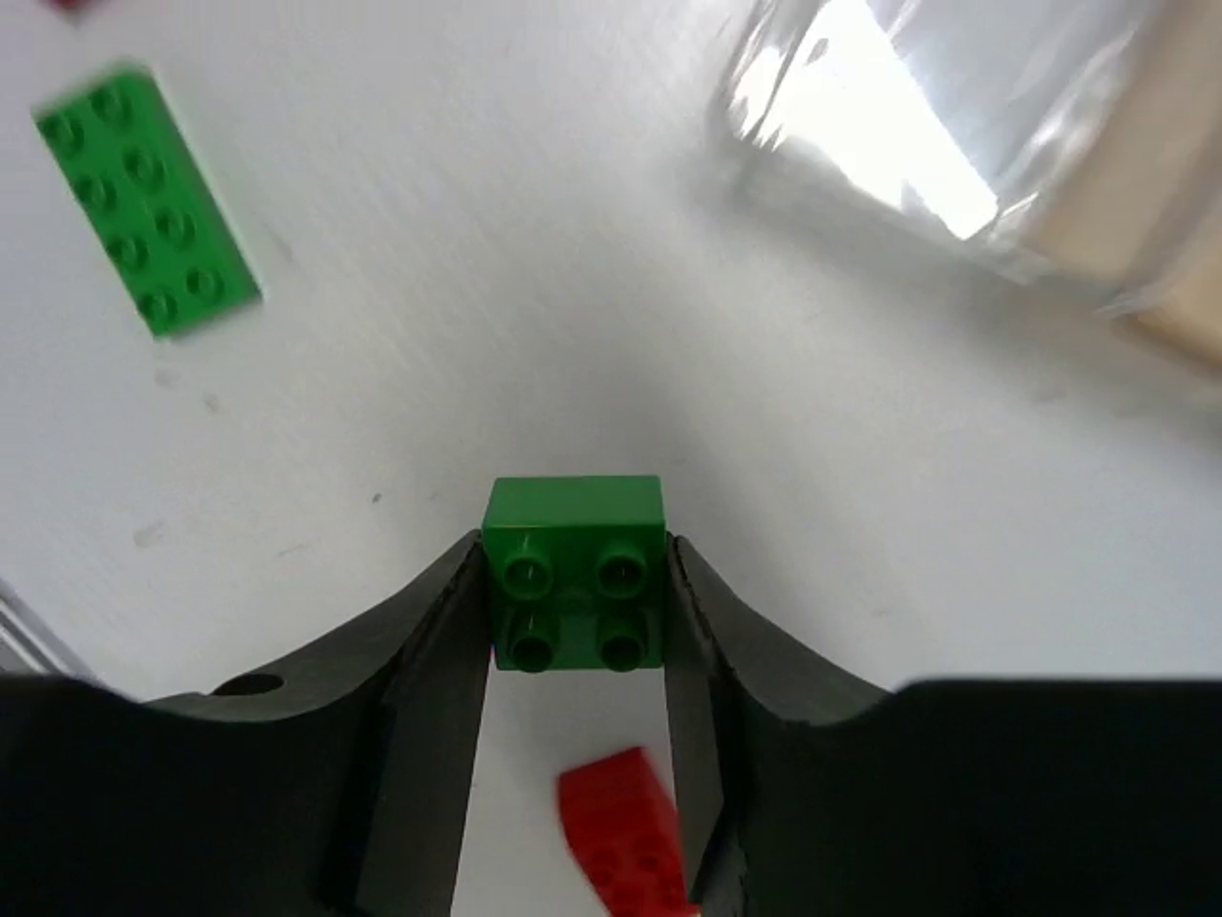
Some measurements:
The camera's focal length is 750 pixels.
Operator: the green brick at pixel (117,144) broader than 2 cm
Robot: yes
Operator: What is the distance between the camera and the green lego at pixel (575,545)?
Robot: I'd say 12.8 cm.
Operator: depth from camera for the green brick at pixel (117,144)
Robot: Somewhere near 19.8 cm.
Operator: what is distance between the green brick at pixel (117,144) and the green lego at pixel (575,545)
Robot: Best guess: 17.6 cm.
